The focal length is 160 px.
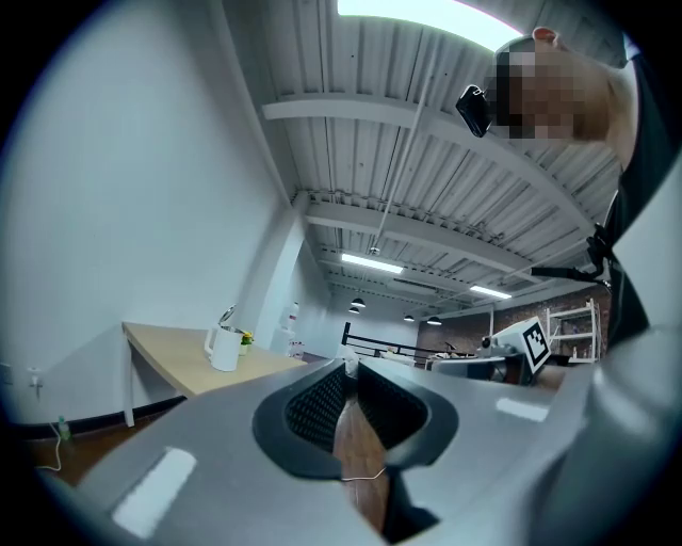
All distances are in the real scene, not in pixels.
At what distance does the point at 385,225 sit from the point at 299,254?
5.678ft

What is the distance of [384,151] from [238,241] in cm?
173.7

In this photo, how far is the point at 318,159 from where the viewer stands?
5.420ft

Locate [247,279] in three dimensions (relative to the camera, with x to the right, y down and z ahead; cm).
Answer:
(-108.6, 7.1, 168.7)

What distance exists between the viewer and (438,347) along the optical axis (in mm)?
4781

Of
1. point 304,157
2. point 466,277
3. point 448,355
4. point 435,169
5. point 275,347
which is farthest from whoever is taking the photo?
point 466,277

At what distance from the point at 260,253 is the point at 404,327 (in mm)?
4834

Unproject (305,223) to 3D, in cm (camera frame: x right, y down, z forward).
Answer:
(-56.5, -76.2, 233.8)

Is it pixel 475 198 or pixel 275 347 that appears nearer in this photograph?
pixel 475 198

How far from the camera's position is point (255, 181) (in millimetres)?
1368

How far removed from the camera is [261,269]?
72.04 inches

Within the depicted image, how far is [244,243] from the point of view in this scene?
4.938 feet

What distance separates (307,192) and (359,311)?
13.065ft

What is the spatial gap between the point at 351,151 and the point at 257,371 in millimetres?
2104

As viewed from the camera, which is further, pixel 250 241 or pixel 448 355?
pixel 448 355

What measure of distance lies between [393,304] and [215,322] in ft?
16.007

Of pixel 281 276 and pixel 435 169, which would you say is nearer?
pixel 435 169

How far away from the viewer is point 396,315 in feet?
16.711

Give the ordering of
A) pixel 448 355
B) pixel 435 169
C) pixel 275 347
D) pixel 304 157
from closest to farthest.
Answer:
pixel 435 169, pixel 304 157, pixel 275 347, pixel 448 355

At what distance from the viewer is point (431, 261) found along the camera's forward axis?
3268 mm

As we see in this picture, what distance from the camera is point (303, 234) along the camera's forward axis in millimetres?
2358

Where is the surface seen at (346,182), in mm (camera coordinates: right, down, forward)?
(54, -1177, 1920)

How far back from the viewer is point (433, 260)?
3.195 metres
